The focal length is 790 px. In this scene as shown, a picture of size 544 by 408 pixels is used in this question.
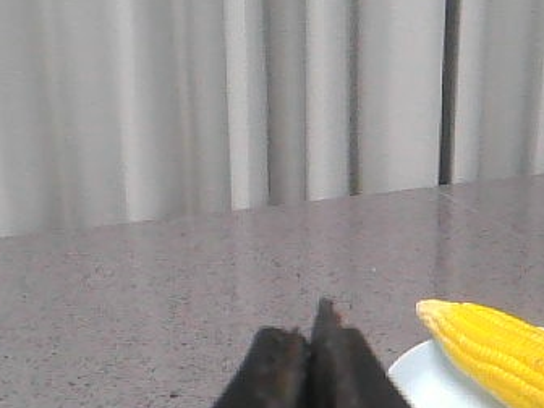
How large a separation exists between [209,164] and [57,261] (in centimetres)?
19.7

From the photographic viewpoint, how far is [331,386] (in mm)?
102

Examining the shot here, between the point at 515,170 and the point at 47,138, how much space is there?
0.533m

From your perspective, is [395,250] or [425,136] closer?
[395,250]

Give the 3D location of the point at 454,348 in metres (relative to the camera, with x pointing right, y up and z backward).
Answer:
(0.107, -0.085, -0.461)

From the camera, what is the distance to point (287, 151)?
855 mm

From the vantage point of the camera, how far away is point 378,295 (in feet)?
2.017

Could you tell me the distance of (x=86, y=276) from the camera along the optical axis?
0.673m

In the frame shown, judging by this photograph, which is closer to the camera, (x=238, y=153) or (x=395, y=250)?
(x=395, y=250)

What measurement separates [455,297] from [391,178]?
0.303 m

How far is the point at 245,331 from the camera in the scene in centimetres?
56.6

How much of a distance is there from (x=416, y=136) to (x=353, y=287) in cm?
30.0

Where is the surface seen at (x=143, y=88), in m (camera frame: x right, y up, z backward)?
(-0.123, 0.111, -0.768)

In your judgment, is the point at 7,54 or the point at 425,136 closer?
the point at 7,54

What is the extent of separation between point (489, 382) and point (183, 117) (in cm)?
46.6

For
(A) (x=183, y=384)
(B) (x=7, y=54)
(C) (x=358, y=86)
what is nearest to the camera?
(A) (x=183, y=384)

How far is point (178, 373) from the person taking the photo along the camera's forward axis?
0.513 m

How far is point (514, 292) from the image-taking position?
2.010ft

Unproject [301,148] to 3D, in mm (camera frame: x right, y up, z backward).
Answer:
(33, 61, -858)

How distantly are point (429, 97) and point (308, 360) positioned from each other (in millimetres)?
786

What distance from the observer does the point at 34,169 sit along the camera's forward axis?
778mm

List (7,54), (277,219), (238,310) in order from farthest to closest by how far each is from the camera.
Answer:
(277,219), (7,54), (238,310)

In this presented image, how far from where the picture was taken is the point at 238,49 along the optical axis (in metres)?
0.788
